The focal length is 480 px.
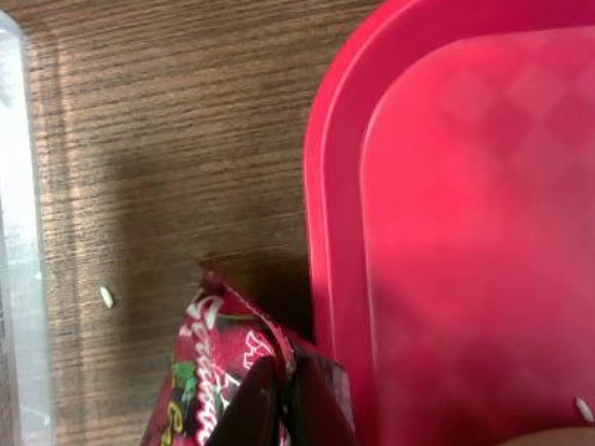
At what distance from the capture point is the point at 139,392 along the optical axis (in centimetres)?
13.3

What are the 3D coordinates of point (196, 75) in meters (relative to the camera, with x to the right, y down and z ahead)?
(-0.027, -0.040, 0.127)

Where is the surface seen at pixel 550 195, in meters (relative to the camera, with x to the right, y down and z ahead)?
(0.065, -0.007, 0.122)

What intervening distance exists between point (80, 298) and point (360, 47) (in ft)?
0.325

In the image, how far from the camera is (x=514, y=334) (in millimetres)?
125

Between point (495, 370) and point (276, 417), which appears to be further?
point (495, 370)

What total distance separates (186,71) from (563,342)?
122 millimetres

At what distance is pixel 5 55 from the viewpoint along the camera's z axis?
0.128 meters

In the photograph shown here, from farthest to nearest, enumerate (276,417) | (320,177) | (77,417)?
1. (77,417)
2. (320,177)
3. (276,417)

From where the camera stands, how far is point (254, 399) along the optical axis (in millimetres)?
74

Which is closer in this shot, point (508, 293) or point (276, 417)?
point (276, 417)

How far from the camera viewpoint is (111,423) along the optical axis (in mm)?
134

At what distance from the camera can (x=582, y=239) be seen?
12.3cm

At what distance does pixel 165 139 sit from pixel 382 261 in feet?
0.218

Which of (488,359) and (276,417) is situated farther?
(488,359)

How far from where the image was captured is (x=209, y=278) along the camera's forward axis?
0.412ft

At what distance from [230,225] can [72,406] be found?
2.70 inches

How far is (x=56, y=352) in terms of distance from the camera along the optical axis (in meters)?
0.133

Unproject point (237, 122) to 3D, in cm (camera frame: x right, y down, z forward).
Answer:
(-1.6, -2.7, 12.7)

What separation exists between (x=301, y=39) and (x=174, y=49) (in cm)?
3.4

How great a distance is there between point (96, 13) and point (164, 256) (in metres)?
0.069

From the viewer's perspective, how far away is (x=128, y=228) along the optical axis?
13.1 centimetres

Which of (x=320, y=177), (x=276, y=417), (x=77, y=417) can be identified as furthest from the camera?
(x=77, y=417)
